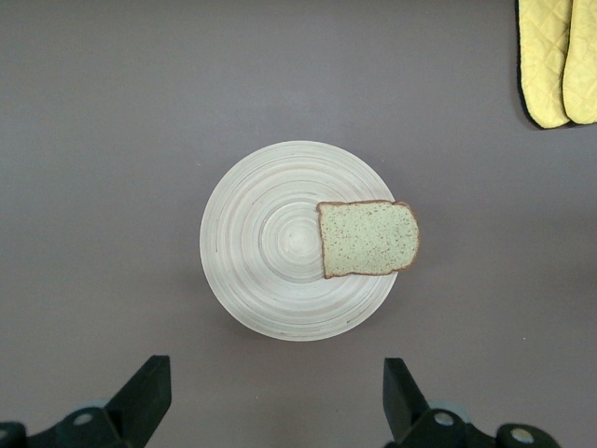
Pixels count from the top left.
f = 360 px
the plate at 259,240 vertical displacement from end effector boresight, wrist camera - up: 0.009 meters
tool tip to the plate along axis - 0.393 meters
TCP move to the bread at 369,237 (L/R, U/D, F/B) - right: 0.109 meters, up: 0.017 meters, forward: 0.363 meters
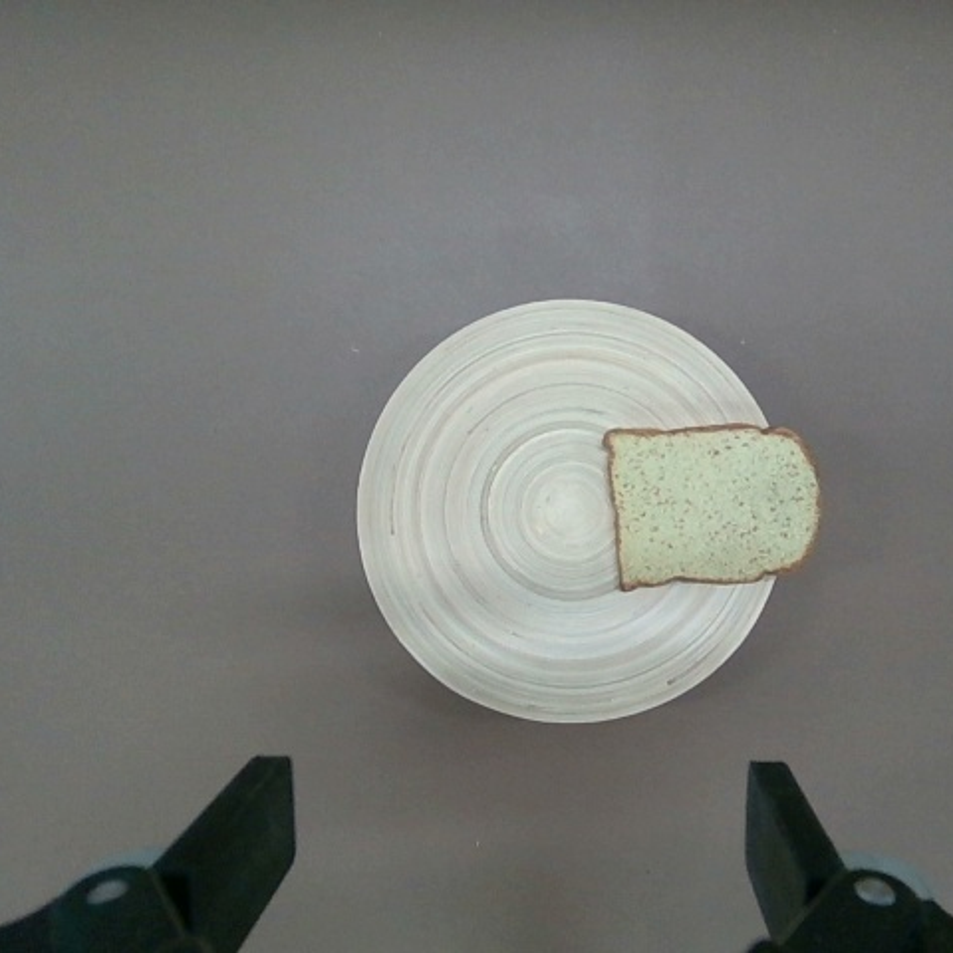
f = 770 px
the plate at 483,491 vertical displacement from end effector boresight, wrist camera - up: 0.023 meters
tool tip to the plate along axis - 0.397 meters
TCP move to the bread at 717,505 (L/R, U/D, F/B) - right: 0.110 meters, up: 0.016 meters, forward: 0.368 meters
